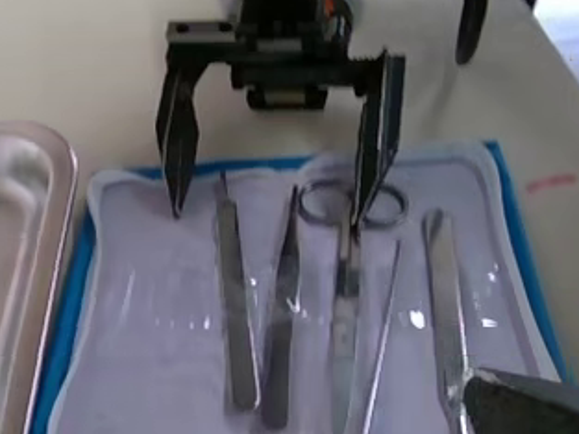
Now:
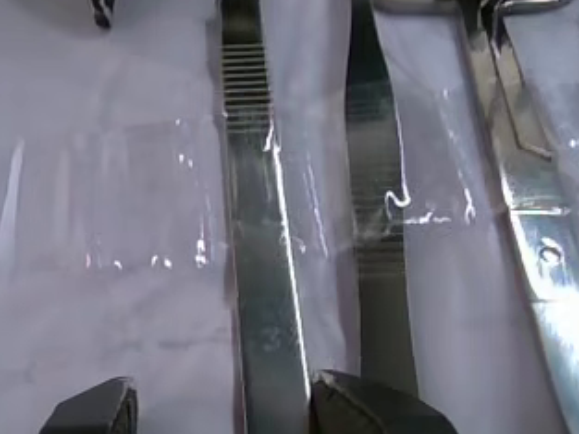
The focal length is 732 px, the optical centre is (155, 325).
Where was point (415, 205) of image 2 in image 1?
[299, 312]
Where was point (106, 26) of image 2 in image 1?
[177, 217]
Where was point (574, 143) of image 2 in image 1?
[374, 294]
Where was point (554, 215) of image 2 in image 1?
[359, 323]
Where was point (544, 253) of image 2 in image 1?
[350, 339]
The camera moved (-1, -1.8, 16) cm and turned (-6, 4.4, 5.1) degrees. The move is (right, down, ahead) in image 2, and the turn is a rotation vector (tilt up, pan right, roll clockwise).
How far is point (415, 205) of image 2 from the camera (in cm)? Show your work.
In image 1: (299, 312)
Lens distortion: small
With the camera's turn undone = (299, 312) rotated by (6, -4.4, -5.1) degrees = (237, 225)
Disparity in x = 237 − 415 = -178 px
Pixels from centre = 237 − 155 = 82 px
Depth = (focal length × move right − pixels from centre × move ahead) ÷ disparity = (732 × (-1) − 82 × 16) ÷ (-178) = (-732 − 1312) ÷ (-178) = -2044 ÷ (-178) = 11.5 cm
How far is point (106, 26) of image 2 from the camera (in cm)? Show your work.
In image 1: (177, 217)
Lens distortion: small
With the camera's turn undone = (177, 217) rotated by (6, -4.4, -5.1) degrees = (107, 138)
Disparity in y = 138 − 26 = 112 px
Pixels from centre = 138 − 325 = -187 px
Depth = (focal length × move down − pixels from centre × move ahead) ÷ disparity = (732 × (-1.8) − (-187) × 16) ÷ 112 = (-1317.6 − (-2992)) ÷ 112 = 1674.4 ÷ 112 = 15.0 cm
